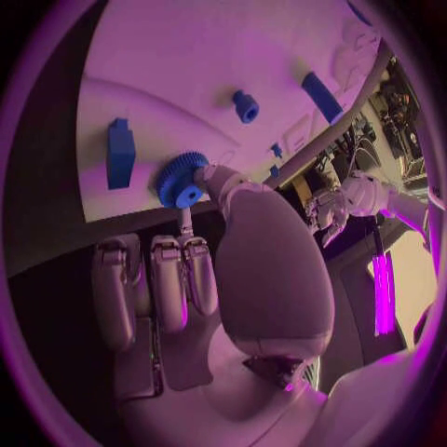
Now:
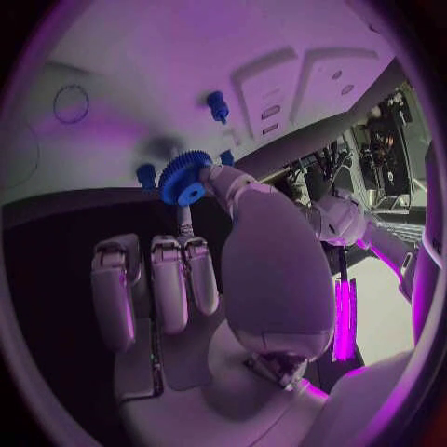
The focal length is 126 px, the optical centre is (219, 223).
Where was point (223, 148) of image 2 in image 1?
[272, 164]
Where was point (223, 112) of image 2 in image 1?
[280, 151]
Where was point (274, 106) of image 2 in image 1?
[301, 136]
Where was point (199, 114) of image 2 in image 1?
[266, 152]
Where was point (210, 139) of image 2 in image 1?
[268, 161]
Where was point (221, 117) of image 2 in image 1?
[279, 154]
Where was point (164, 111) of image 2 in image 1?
[254, 155]
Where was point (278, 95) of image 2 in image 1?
[303, 131]
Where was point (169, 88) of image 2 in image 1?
[260, 146]
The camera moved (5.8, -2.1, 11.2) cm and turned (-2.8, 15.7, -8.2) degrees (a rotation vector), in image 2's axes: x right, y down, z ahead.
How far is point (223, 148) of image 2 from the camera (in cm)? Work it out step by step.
In image 1: (272, 164)
Lens distortion: too large to triangulate
Depth ≈ 17.2 cm
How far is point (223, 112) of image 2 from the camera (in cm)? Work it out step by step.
In image 1: (280, 151)
Lens distortion: too large to triangulate
Depth ≈ 8.3 cm
